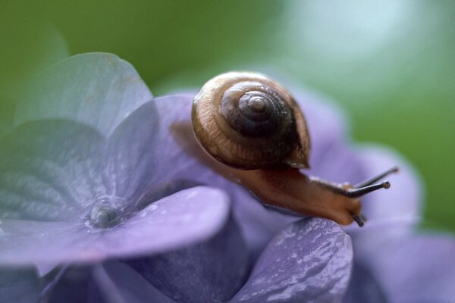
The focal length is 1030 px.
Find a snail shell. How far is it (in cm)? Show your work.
Position in the image: (249, 122)
Edge pixels: (195, 98), (309, 149)
Size in the image = √((309 - 195)² + (149 - 98)²) = 125 px
Actual size ≈ 1.6 cm
Depth = focal length × actual size / size in the image = 1030 × 1.6 / 125 = 13.2 cm
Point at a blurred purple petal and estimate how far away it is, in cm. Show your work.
Position in the image: (85, 92)
Edge pixels: (20, 101), (144, 85)
Size in the image = √((144 - 20)² + (101 - 85)²) = 125 px
Actual size ≈ 1.5 cm
Depth = focal length × actual size / size in the image = 1030 × 1.5 / 125 = 12.4 cm
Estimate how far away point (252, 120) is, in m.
0.128
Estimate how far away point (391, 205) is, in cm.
16.4
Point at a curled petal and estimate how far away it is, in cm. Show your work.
Position in the image: (133, 155)
Edge pixels: (124, 199), (145, 103)
Size in the image = √((145 - 124)² + (199 - 103)²) = 98 px
Actual size ≈ 1.2 cm
Depth = focal length × actual size / size in the image = 1030 × 1.2 / 98 = 12.6 cm
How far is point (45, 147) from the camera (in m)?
0.118
